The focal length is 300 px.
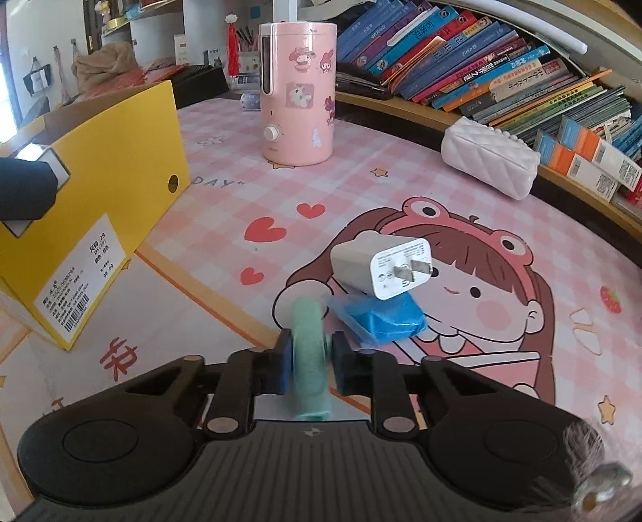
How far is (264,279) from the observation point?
205 millimetres

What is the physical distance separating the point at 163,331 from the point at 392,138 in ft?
1.252

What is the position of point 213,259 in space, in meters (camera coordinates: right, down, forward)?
(-0.073, -0.005, 0.216)

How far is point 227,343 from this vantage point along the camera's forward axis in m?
0.168

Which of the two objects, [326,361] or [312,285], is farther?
[312,285]

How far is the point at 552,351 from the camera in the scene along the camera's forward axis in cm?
15.9

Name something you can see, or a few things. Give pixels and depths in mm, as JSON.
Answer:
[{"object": "pink bench mat", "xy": [401, 189], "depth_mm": 294}, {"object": "green tube", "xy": [309, 353], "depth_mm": 126}, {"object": "blue wrapped packet", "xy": [381, 320], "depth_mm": 155}]

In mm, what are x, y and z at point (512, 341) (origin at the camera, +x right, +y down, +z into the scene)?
(139, 51, 168)

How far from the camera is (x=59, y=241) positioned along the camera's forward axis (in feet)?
0.453

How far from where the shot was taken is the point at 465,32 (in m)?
0.305

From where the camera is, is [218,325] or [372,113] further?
[372,113]

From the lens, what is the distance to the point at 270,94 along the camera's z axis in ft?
0.871

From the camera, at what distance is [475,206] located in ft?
0.924

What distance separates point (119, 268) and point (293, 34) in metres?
0.258

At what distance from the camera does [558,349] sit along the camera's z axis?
15.9cm

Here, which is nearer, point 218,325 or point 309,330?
point 309,330

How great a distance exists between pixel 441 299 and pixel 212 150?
326 mm

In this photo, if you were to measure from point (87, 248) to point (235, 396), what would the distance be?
0.568 feet
